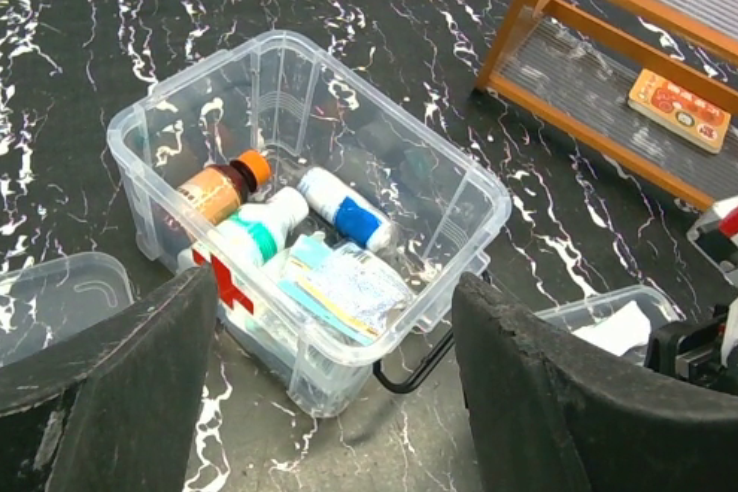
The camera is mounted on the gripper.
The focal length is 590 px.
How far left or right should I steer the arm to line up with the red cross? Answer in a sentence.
It's 2.6 in left.
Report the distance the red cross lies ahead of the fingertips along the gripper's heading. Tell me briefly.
4.6 in in the pointing direction.
